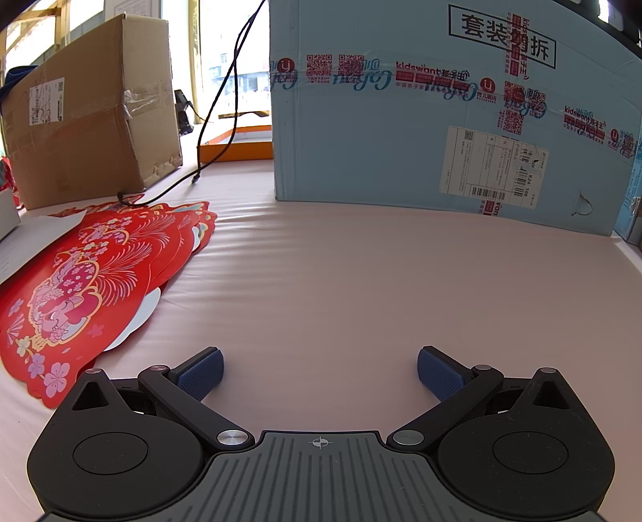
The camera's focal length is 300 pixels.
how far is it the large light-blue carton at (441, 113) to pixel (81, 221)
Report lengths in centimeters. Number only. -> 42.3
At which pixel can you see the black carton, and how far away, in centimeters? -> No black carton visible
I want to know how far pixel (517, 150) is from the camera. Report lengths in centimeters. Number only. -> 24.8
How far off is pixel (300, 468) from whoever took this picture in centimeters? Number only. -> 5.2
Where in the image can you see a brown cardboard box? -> (88, 129)
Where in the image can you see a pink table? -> (361, 281)
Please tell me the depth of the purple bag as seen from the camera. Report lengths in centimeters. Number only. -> Not in this picture
